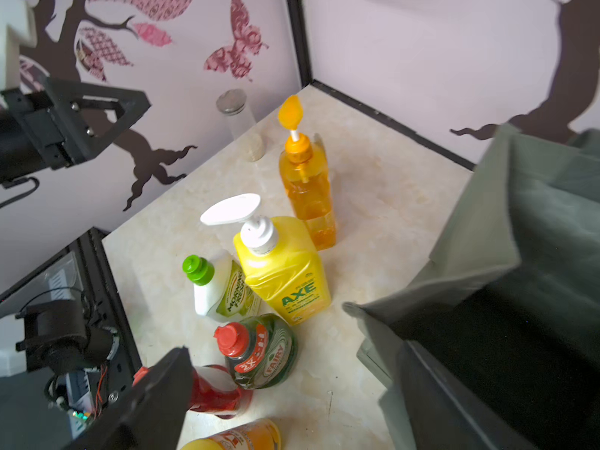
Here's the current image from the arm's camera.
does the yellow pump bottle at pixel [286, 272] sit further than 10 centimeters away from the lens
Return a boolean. True
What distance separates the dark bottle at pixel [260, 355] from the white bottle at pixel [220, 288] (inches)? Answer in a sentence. Measured point to point, the dark bottle at pixel [260, 355] and the white bottle at pixel [220, 288] are 4.0 inches apart.
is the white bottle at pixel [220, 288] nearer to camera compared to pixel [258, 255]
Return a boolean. False
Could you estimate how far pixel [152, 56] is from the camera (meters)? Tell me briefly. Pixel [152, 56] appears at a camera distance of 0.517 meters.
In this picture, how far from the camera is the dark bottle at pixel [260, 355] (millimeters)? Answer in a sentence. Seen from the camera, the dark bottle at pixel [260, 355] lies at a depth of 280 millimeters.
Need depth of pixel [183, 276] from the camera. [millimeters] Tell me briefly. Measured from the camera, pixel [183, 276] is 529 millimeters away.
